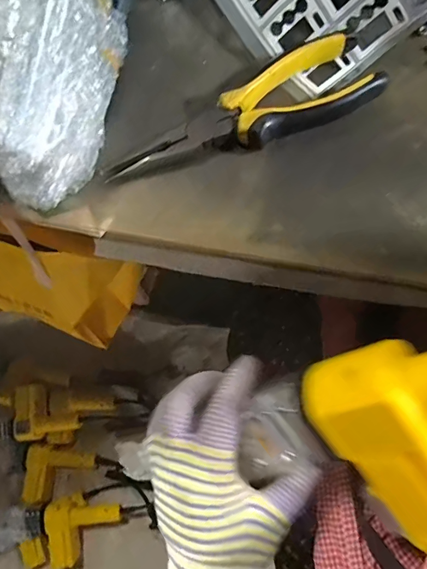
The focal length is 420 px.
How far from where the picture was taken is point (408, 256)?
0.260 meters

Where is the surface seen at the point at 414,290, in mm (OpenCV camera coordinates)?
(123, 4, 257)

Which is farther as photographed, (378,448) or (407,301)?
(407,301)

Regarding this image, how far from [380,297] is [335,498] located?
176mm

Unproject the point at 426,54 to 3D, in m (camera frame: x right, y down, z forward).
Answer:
(0.153, -0.165, 0.302)

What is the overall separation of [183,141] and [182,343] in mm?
783

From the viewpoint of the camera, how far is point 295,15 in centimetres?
28.8

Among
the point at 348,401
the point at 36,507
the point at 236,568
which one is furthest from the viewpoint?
the point at 36,507

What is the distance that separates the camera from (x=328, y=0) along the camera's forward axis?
0.927 ft

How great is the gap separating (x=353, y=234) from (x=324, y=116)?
82 millimetres

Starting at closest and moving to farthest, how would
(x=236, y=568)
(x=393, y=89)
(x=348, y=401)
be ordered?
(x=348, y=401), (x=236, y=568), (x=393, y=89)

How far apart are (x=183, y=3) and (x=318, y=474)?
359 millimetres

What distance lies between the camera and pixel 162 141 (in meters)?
0.277

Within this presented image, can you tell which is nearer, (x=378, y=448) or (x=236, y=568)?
(x=378, y=448)

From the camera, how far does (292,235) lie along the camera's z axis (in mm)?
264

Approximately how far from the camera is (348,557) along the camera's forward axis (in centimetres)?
31.9

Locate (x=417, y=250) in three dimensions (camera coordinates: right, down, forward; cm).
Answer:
(12.6, -2.1, 26.0)

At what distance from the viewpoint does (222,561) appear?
0.831 ft

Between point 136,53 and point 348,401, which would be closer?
point 348,401

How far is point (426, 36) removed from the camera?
12.12 inches

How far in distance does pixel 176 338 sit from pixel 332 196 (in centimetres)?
78.6

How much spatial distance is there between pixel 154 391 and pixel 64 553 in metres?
0.363

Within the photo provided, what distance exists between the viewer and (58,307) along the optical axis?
0.595 meters
